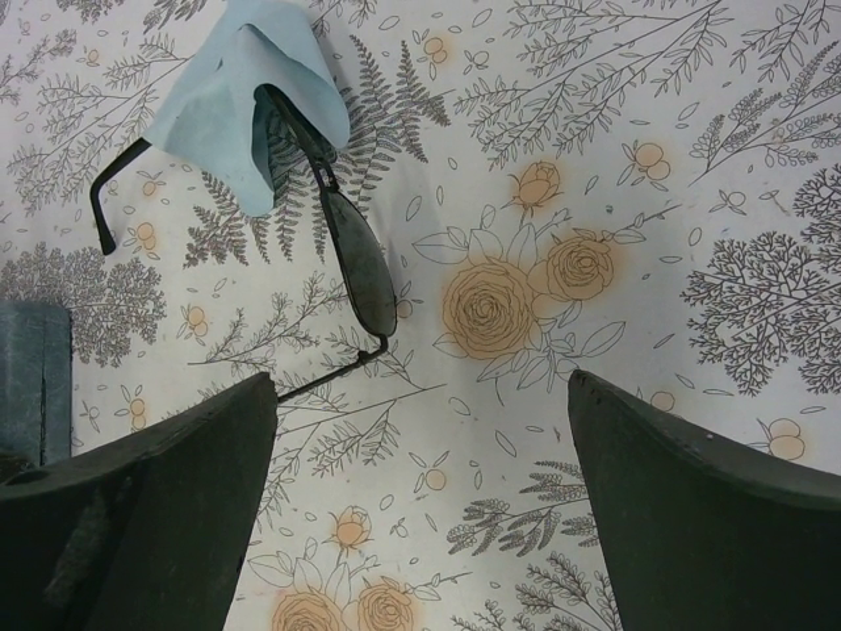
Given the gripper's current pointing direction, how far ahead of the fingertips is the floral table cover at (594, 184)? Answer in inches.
3.8 in
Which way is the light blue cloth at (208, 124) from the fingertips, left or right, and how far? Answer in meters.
left by 0.099 m
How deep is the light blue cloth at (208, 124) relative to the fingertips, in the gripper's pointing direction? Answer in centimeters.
14.3 cm
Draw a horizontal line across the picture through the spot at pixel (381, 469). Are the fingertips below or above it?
above
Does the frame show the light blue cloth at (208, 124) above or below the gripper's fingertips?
above
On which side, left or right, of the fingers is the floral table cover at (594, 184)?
right
